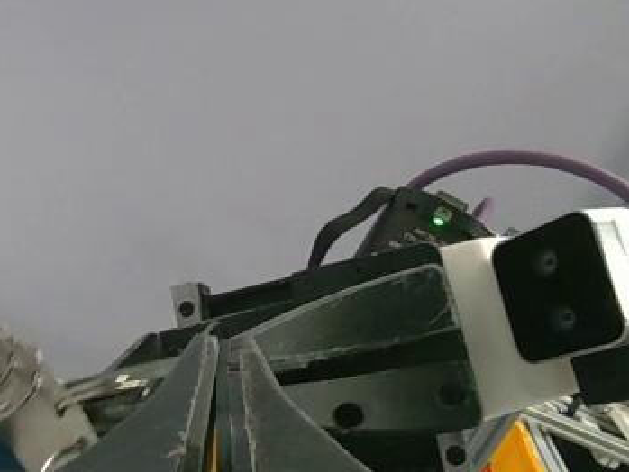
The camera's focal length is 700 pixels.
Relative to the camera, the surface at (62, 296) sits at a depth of 84.4 cm.
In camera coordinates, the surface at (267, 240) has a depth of 82.4 cm.
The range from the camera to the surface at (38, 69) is 75.8 cm.
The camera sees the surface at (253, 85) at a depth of 76.8 cm.
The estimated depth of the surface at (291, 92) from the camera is 77.1 cm.
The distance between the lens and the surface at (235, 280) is 84.0 cm.
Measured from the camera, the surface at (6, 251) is 82.5 cm away.
